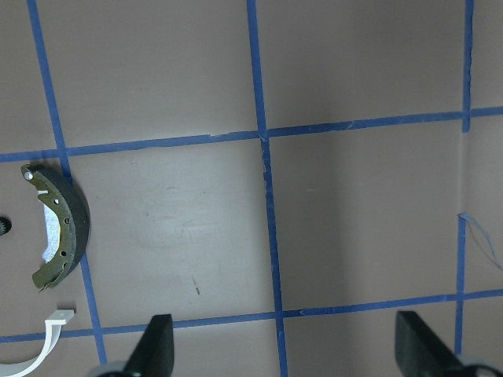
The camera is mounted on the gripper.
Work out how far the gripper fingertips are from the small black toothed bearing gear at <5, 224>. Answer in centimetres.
Approx. 43.0 cm

